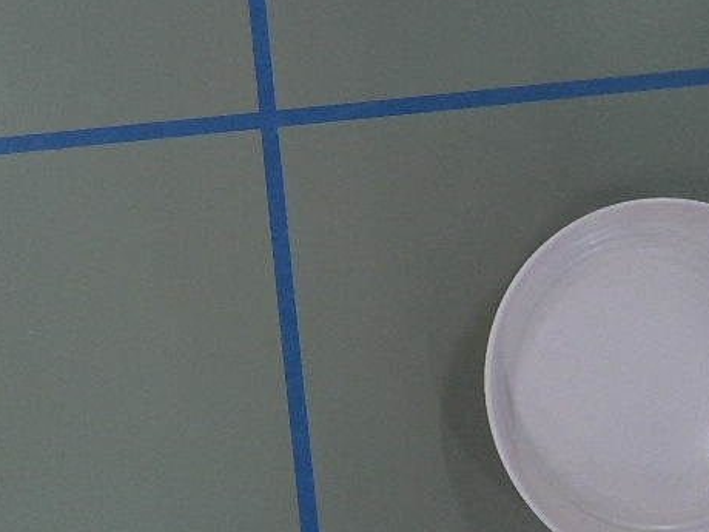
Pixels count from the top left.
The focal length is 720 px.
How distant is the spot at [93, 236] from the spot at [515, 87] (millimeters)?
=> 263 mm
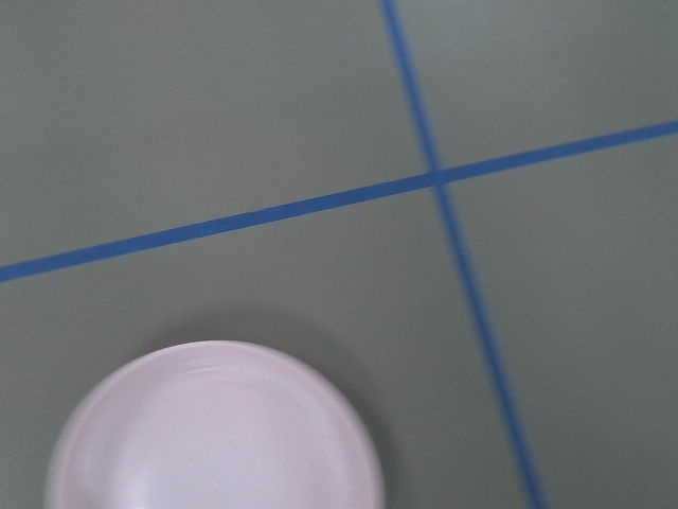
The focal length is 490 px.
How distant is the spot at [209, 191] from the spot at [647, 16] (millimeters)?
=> 368 mm
